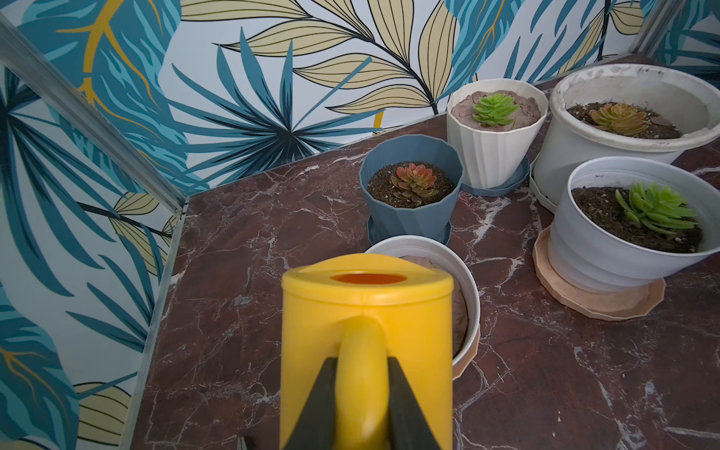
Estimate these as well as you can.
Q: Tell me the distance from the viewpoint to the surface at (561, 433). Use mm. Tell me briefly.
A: In this image, the depth of the surface at (561, 433) is roughly 259mm.
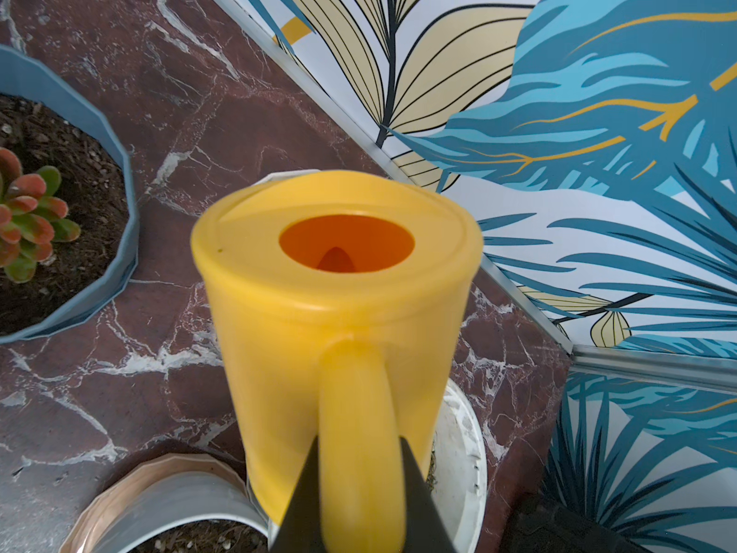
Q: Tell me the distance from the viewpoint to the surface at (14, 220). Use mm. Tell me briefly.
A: In this image, the depth of the surface at (14, 220) is roughly 158mm.
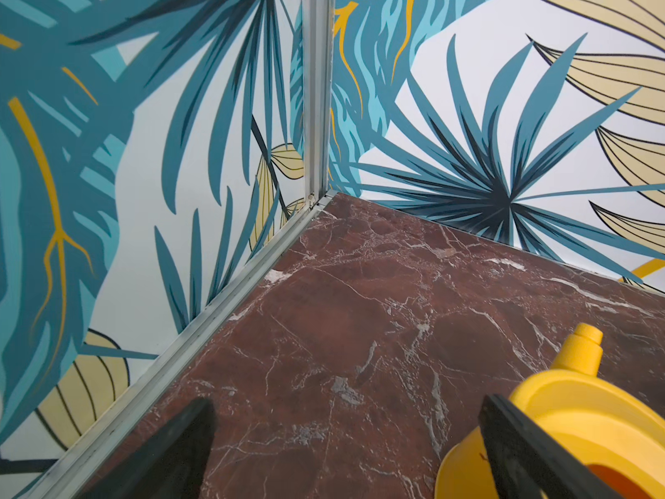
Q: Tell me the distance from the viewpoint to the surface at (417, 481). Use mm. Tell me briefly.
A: In this image, the depth of the surface at (417, 481) is roughly 205mm.
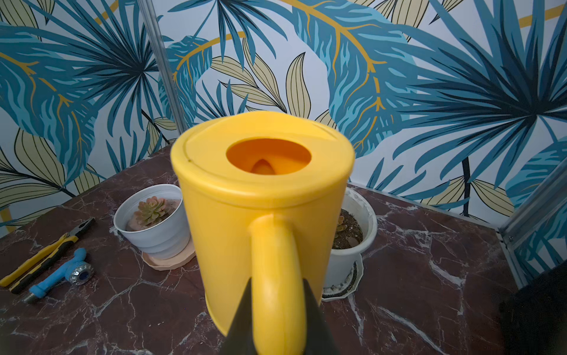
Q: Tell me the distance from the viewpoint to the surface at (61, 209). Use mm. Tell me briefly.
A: In this image, the depth of the surface at (61, 209) is roughly 569mm.
